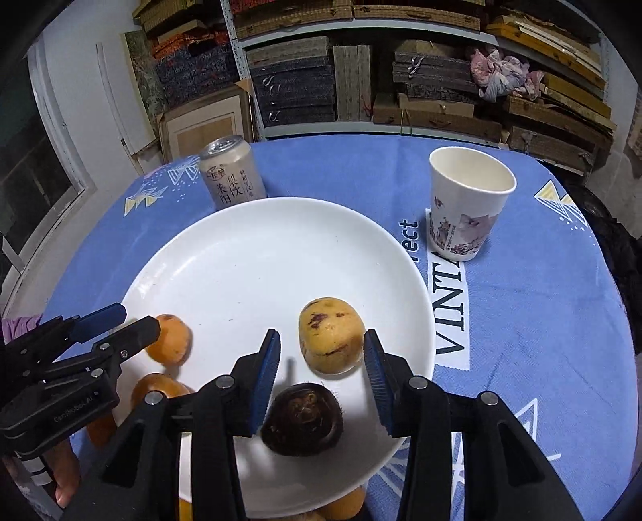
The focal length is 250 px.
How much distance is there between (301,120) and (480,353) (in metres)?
1.244

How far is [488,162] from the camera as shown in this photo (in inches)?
6.26

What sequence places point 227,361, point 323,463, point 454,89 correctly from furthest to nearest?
point 454,89 > point 227,361 > point 323,463

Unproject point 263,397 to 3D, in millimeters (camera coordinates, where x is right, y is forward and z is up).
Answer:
(-22, 84, -47)

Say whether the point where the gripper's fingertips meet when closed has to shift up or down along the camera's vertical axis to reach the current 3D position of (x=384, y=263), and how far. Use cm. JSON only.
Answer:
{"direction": "up", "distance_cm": 4.4}

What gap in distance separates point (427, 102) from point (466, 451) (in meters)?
1.177

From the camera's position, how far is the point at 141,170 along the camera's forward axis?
1.067 meters

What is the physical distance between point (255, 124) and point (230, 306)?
1.164 meters

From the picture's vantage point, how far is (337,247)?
8.16 inches

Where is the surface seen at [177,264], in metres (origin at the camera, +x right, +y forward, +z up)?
(-0.143, 0.215, 0.010)

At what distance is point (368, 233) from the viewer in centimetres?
19.3

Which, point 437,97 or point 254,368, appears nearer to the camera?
point 254,368

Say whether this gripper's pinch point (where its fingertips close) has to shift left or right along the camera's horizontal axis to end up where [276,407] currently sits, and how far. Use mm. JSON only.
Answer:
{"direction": "left", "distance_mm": 27}

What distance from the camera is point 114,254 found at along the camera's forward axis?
0.948 feet

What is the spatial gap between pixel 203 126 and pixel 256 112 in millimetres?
292

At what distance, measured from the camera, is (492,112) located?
0.752m

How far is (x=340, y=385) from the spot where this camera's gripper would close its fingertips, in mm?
40

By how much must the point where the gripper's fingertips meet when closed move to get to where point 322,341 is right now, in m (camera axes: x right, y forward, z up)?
(-0.001, -0.008, 0.002)

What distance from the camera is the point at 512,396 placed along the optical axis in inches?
4.69

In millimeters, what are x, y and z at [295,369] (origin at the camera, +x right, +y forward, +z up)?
(-18, 157, -64)

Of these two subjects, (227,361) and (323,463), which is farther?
(227,361)

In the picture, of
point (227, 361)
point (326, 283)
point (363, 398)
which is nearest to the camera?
point (363, 398)

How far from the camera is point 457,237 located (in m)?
0.177

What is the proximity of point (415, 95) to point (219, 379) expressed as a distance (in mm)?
1172

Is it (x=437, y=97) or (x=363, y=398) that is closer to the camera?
(x=363, y=398)

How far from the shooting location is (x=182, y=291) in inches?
8.15

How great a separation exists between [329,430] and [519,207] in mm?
316
